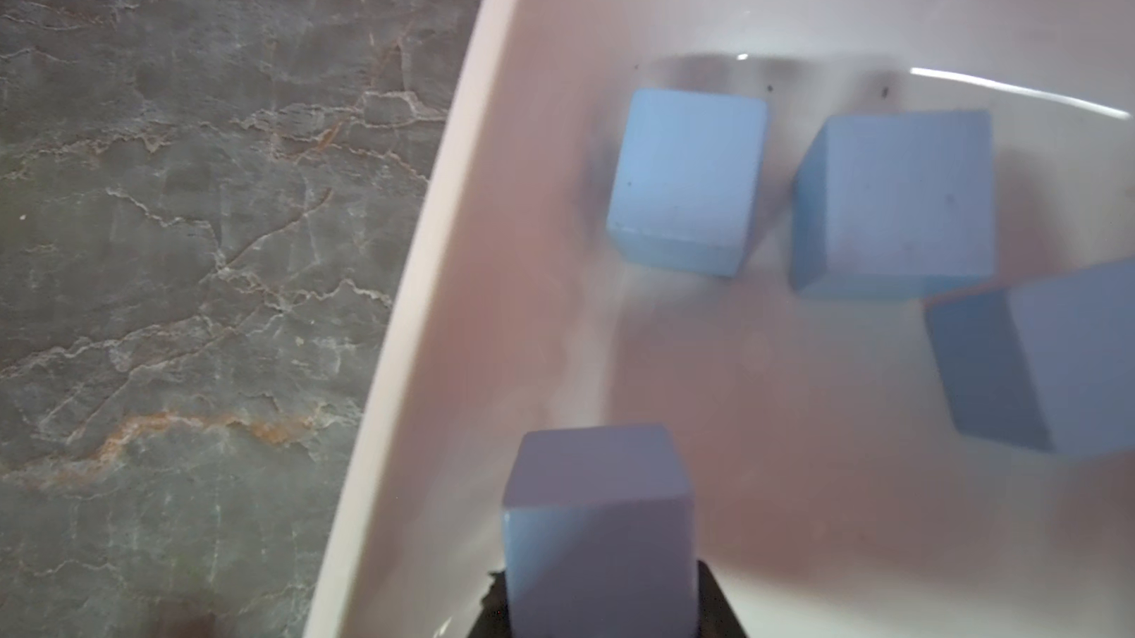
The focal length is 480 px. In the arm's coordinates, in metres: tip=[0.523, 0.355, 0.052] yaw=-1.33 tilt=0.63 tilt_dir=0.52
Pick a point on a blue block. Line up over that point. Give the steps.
Blue block: at (599, 541)
Where the gripper would land: (599, 597)
Gap right in the picture ≈ 0.005 m
Gap up in the picture ≈ 0.017 m
Picture right, in the arm's axes = (cos(yaw), sin(yaw)) = (cos(-1.33), sin(-1.33)) = (0.238, -0.971)
Picture up, in the arm's axes = (-sin(yaw), cos(yaw)) = (0.971, 0.238)
Move = gap right × picture right + gap up × picture up = 0.005 × (0.238, -0.971) + 0.017 × (0.971, 0.238) = (0.018, -0.001) m
Target = tip + move = (0.523, 0.355) + (0.018, -0.001) = (0.541, 0.354) m
Length of the move = √(0.018² + (-0.001)²) = 0.018 m
Lined up before moving (within 0.02 m)? 0.018 < 0.02, so yes
